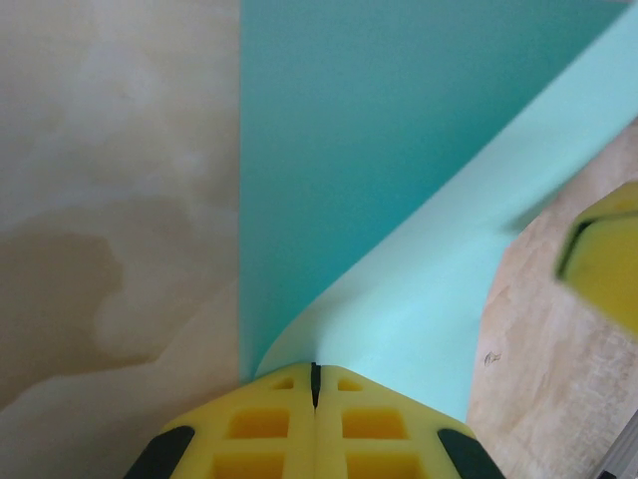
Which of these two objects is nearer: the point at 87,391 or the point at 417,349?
the point at 87,391

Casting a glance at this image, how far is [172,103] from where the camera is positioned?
6.2cm

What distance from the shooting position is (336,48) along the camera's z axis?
0.245ft

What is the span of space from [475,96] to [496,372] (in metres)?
0.122

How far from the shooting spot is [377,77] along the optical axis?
0.081 meters

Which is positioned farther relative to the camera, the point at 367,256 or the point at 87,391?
the point at 367,256

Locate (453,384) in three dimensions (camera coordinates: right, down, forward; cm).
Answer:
(5.1, 5.2, 14.2)

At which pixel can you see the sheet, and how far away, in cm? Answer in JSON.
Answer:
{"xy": [399, 120], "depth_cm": 8.7}

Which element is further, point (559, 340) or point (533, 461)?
point (533, 461)

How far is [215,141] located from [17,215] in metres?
0.031

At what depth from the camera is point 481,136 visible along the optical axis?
0.331 feet

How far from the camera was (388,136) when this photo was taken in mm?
87

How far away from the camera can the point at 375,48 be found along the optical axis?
3.13 inches

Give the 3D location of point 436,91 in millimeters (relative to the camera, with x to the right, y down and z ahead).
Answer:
(29, -35, 90)

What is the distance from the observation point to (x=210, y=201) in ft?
0.228

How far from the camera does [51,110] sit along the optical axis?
52mm

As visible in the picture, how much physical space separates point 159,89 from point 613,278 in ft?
0.288

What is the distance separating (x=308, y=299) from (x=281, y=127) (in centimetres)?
3.6
